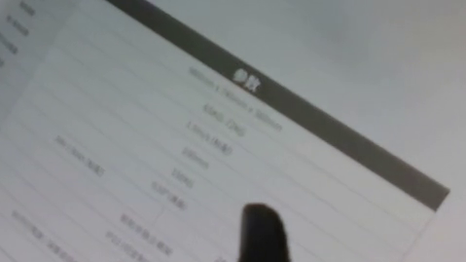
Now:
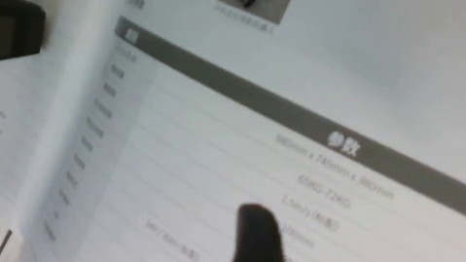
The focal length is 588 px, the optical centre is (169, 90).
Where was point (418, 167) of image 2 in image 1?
[307, 105]
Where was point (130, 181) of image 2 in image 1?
[42, 98]
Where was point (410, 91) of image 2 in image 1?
[309, 40]
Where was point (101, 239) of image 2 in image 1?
[6, 150]
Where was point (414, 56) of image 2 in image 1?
[318, 10]
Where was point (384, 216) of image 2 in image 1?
[273, 145]
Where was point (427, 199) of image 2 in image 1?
[310, 133]
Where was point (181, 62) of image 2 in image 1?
out of view
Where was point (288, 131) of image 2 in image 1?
[200, 64]
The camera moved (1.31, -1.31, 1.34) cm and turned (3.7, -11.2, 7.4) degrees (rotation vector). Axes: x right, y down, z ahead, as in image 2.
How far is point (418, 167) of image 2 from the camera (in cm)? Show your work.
Match in image 1: (307, 105)
Lens distortion: small
Without the rotation = (307, 105) rotated by (-3.7, 11.2, -7.4) degrees = (440, 118)
Disparity in y = 118 − 167 = -49 px
Pixels from centre = 118 − 90 = 28 px
Depth = (focal length × move down − pixels from centre × move ahead) ÷ disparity = (588 × (-1.31) − 28 × 1.34) ÷ (-49) = (-770.28 − 37.52) ÷ (-49) = -807.8 ÷ (-49) = 16.5 cm
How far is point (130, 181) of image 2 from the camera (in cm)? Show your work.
Match in image 1: (42, 98)
Lens distortion: small
Without the rotation = (42, 98) rotated by (-3.7, 11.2, -7.4) degrees = (163, 144)
Disparity in y = 144 − 181 = -37 px
Pixels from centre = 144 − 90 = 54 px
Depth = (focal length × move down − pixels from centre × move ahead) ÷ disparity = (588 × (-1.31) − 54 × 1.34) ÷ (-37) = (-770.28 − 72.36) ÷ (-37) = -842.64 ÷ (-37) = 22.8 cm
